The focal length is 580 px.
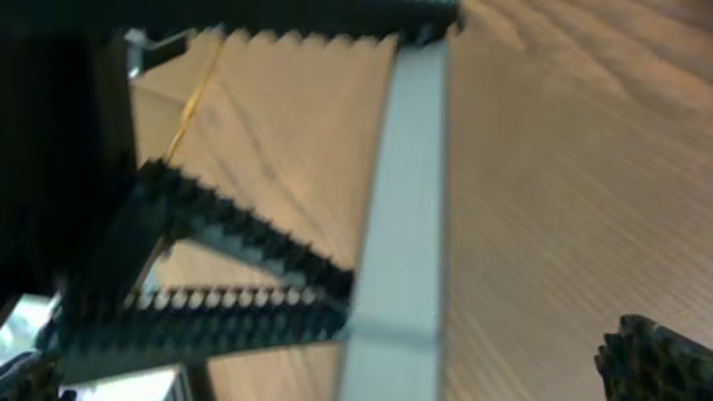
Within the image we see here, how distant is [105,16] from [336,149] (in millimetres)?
381

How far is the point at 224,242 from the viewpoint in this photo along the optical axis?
0.15 m

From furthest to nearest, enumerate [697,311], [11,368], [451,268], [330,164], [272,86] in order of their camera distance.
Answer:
1. [272,86]
2. [330,164]
3. [451,268]
4. [697,311]
5. [11,368]

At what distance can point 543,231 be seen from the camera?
283mm

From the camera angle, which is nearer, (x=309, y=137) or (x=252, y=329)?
(x=252, y=329)

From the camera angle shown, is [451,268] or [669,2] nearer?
[669,2]

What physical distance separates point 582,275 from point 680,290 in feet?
0.14

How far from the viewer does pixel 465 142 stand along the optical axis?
0.34m

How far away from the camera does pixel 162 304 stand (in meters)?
0.14

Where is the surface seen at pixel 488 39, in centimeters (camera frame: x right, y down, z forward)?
(7.8, -9.6, 34.6)

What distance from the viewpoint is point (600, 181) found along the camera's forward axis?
0.27m

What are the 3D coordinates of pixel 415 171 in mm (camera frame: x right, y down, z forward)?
(7, -3, 68)

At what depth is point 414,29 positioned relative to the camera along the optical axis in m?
0.09

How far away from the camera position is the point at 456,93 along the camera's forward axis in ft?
1.17

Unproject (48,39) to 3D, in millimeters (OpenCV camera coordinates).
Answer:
(-63, -33, 111)

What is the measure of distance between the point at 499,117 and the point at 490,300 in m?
0.10

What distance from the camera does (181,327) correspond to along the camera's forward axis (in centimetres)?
13.1

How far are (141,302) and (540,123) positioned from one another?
0.739 feet

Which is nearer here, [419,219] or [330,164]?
[419,219]

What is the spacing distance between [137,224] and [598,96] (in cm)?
21.9

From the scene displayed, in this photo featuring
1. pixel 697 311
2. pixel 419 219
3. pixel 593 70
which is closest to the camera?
pixel 419 219

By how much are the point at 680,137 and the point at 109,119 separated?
21.8cm

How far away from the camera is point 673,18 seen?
0.839 feet
